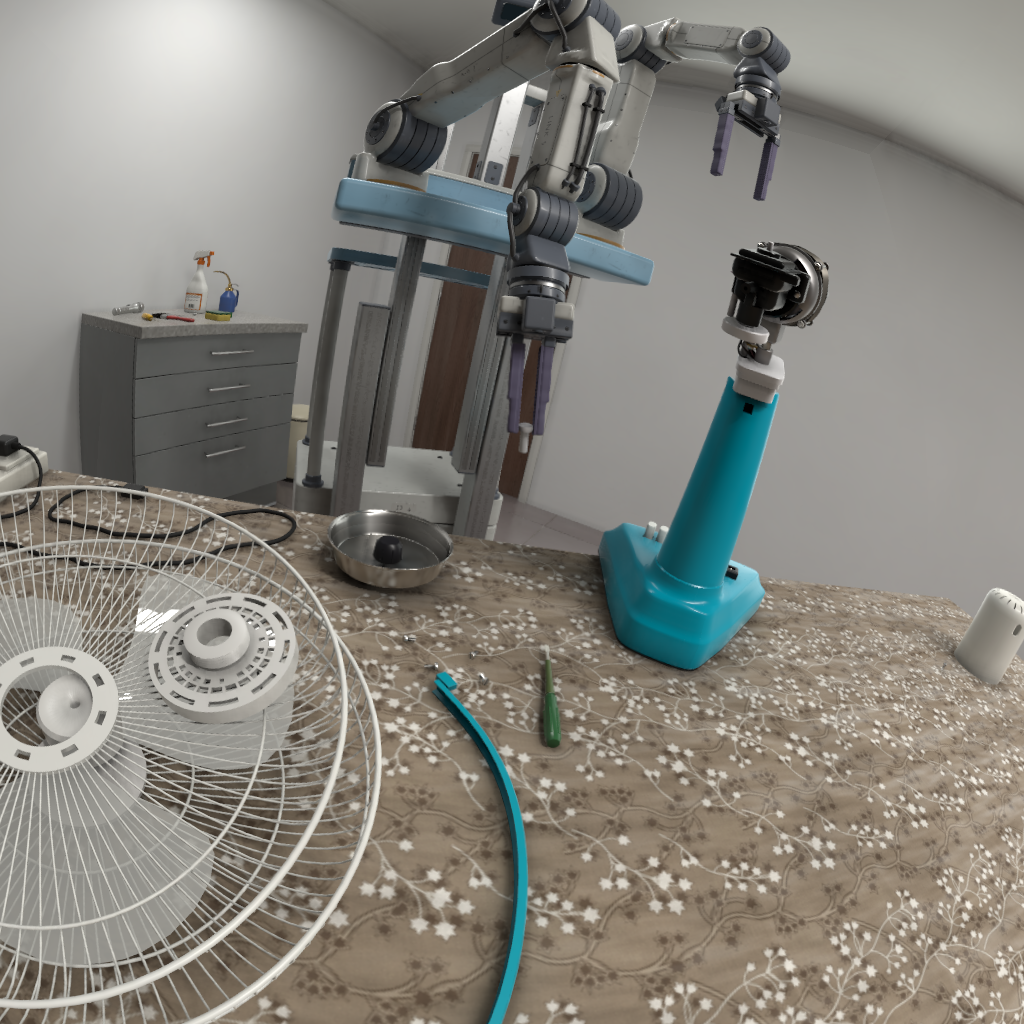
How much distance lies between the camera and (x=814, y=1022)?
185mm

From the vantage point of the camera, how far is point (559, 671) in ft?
1.684

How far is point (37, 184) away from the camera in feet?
3.509

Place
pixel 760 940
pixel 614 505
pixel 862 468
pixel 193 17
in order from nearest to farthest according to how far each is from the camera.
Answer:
pixel 760 940
pixel 193 17
pixel 862 468
pixel 614 505

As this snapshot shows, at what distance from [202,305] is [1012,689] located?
2.766 meters

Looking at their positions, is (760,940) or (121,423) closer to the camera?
(760,940)

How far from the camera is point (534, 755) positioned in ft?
1.314

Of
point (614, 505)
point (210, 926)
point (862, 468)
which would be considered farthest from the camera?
point (614, 505)

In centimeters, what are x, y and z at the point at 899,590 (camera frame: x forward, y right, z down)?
(236.7, 214.8, 43.5)

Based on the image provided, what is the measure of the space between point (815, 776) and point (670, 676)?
19.5 cm

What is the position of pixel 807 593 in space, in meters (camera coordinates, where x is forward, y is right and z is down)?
(0.838, 0.528, 0.146)

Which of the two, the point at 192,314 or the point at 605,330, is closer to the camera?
the point at 192,314

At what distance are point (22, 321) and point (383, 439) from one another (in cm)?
164.9

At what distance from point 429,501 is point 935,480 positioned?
8.483 ft

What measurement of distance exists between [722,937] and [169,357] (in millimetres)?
1976

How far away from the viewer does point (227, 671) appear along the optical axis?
301 millimetres

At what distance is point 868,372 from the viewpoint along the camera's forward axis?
86.00 inches

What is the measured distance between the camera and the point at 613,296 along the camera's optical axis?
2.609m

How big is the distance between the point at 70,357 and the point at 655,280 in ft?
8.994

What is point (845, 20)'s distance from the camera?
3.446 ft

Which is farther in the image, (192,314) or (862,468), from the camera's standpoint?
(862,468)

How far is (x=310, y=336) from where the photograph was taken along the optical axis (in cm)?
280.4

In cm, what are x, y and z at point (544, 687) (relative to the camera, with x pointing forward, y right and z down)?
(48.5, 3.1, 16.7)
